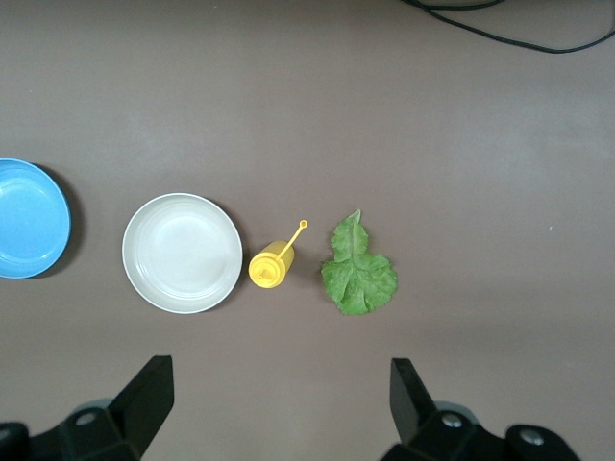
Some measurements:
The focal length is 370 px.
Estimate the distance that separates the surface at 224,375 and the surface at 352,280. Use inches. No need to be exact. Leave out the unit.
11
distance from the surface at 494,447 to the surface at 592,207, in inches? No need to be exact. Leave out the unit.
25
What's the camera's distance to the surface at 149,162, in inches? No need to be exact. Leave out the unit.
24
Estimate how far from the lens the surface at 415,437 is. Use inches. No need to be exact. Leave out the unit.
4
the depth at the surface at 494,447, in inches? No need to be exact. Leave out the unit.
4
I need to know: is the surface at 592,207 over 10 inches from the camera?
Yes
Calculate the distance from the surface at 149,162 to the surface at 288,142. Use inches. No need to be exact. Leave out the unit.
9
